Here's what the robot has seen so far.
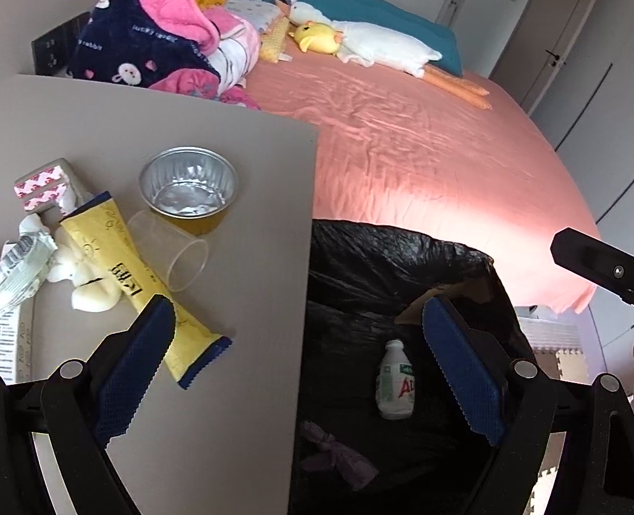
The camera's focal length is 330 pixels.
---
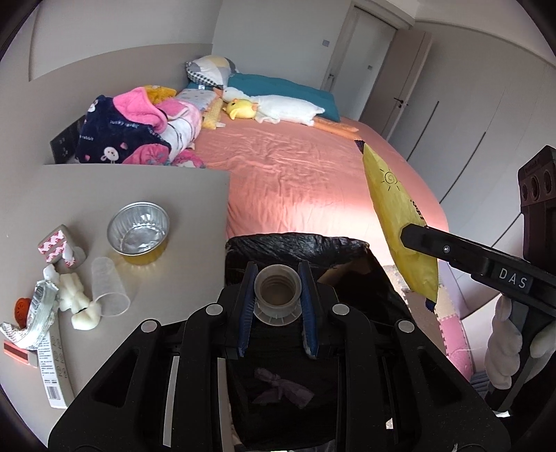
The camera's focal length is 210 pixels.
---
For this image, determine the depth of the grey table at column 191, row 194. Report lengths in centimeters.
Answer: roughly 31.5 centimeters
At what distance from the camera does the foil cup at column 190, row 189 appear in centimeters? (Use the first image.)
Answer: roughly 28.6 centimeters
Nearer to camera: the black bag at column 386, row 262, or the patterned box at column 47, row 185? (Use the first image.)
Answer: the patterned box
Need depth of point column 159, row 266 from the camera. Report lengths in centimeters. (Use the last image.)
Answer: roughly 22.1 centimeters
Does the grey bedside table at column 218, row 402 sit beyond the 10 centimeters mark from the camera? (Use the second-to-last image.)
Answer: yes
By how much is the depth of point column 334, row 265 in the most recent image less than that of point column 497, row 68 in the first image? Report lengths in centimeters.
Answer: 211.9 centimeters
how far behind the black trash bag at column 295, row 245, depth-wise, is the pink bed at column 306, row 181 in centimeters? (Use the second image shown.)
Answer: roughly 52.6 centimeters
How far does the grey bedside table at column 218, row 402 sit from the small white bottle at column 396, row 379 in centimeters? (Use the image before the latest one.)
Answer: roughly 38.6 centimeters
